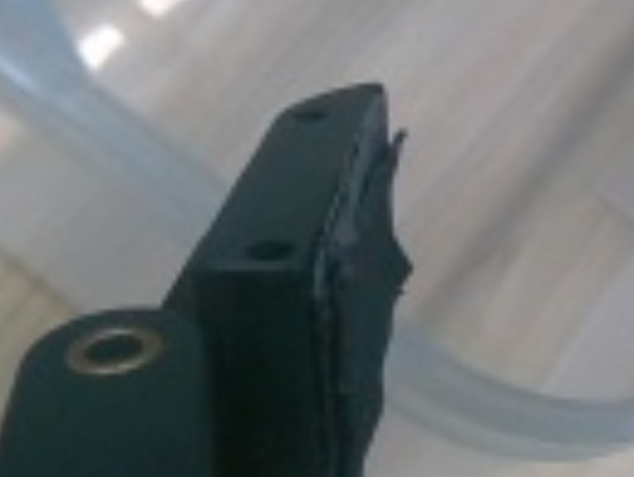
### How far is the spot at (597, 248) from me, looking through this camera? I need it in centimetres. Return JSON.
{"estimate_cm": 24.0}

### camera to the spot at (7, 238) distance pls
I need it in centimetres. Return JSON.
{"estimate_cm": 21.8}

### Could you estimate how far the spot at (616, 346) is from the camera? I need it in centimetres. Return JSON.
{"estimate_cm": 23.2}

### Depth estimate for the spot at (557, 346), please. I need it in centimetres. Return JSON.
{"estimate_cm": 23.0}

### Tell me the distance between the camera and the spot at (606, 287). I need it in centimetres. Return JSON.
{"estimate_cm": 23.7}

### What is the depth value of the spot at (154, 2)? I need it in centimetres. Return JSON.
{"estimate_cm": 24.9}

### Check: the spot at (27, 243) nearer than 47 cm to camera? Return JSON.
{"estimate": true}

